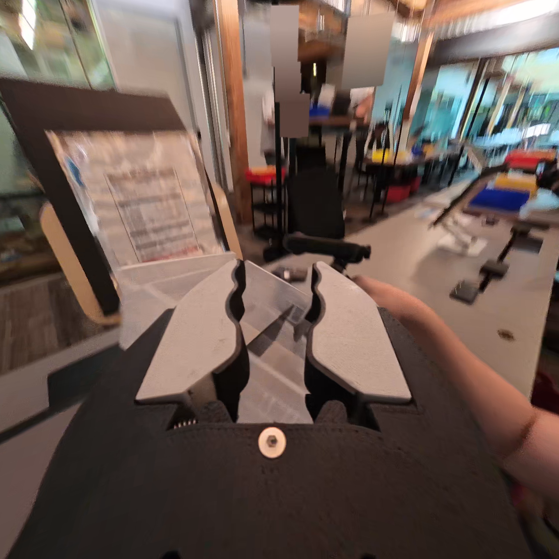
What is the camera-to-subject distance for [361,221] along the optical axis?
3.529 m

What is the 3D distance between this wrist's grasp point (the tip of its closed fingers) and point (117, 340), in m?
0.614

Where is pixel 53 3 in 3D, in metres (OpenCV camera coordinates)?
(-2.501, -3.051, 2.591)

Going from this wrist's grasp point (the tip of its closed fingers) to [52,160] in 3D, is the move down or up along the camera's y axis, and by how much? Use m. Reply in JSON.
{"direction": "up", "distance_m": 0.183}

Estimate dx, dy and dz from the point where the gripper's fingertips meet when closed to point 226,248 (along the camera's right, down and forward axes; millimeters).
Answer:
(-131, -69, 440)

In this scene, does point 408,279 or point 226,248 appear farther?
point 408,279

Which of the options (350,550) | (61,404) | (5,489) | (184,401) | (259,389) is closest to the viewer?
(350,550)

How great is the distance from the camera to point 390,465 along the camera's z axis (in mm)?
47

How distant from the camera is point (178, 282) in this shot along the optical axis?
300 millimetres

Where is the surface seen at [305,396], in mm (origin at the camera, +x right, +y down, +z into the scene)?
(31, 140, 281)

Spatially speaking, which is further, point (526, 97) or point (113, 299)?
point (526, 97)

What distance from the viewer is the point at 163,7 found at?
289.6 centimetres

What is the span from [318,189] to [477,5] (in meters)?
5.857

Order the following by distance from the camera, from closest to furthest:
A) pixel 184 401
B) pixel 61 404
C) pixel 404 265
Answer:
pixel 184 401, pixel 61 404, pixel 404 265

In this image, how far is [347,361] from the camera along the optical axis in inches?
2.82

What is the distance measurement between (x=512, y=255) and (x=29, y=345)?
2751mm

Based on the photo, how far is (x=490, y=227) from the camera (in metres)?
1.348

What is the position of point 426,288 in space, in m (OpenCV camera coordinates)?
(0.514, 0.031, 0.818)

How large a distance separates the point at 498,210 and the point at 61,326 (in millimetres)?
3101

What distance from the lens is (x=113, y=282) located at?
44.2cm

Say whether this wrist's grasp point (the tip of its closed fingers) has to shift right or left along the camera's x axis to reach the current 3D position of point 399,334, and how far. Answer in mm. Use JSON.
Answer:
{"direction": "right", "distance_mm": 41}

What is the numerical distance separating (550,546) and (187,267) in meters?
0.732

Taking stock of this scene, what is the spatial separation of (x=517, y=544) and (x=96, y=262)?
0.540 metres

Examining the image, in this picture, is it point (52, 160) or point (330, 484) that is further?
point (52, 160)

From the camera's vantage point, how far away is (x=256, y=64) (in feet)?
14.714

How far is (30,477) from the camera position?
347 millimetres

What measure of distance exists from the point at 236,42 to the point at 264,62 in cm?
274.4
